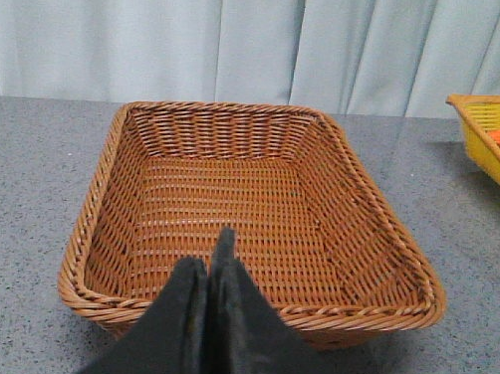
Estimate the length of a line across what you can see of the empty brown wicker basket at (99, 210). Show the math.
Actual size ≈ 24.2 cm
Edge pixels: (80, 212), (409, 234)
Size in pixels = sqrt((409 - 80)^2 + (234 - 212)^2) = 330 px
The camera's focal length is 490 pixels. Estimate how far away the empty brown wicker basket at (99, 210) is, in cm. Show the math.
Depth = focal length * actual size / size in pixels = 490 * 24.2 / 330 = 35.9 cm
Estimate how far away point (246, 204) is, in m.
0.490
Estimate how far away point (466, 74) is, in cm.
74.4
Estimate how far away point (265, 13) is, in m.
0.679
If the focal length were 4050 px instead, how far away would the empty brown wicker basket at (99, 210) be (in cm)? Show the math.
Depth = focal length * actual size / size in pixels = 4050 * 24.2 / 330 = 297.0 cm
